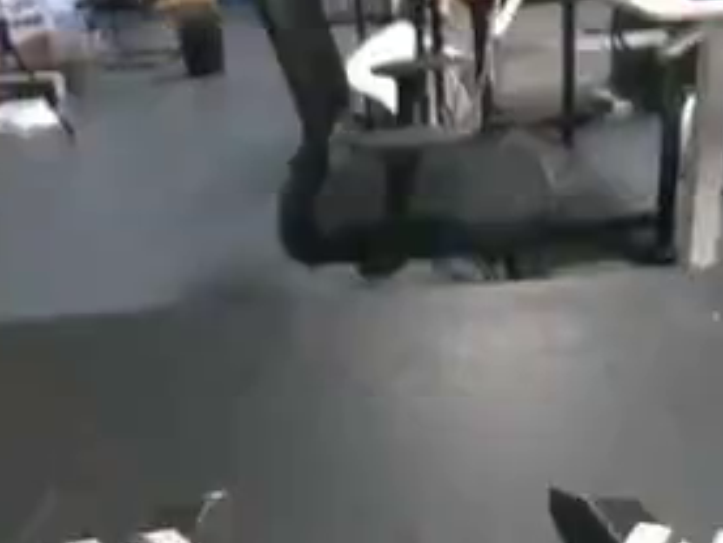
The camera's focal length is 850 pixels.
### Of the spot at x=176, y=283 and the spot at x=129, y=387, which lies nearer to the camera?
The spot at x=129, y=387.

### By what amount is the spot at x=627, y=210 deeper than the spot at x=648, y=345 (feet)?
7.6ft.

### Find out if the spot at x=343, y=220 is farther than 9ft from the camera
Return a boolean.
False

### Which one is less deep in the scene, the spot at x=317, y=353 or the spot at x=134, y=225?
The spot at x=317, y=353.

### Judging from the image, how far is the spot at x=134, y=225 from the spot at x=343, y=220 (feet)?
5.9ft.

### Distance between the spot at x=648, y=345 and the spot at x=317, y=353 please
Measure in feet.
0.6ft.

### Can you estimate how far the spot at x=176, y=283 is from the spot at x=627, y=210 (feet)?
4.9ft.

